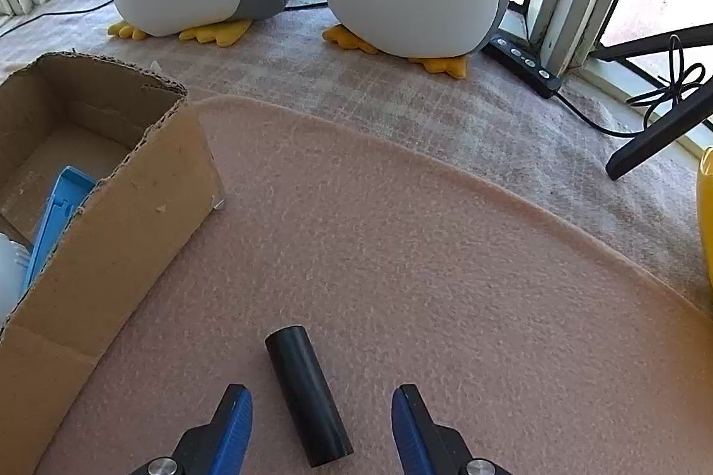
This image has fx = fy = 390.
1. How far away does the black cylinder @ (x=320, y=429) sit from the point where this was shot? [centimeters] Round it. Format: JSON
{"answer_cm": 13}
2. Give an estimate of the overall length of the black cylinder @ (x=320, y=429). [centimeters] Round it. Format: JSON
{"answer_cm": 5}
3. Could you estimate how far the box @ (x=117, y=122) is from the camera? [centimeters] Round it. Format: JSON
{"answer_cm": 18}
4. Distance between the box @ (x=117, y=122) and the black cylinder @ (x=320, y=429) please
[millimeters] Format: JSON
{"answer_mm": 192}
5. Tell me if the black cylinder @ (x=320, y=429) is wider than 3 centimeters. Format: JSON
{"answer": false}
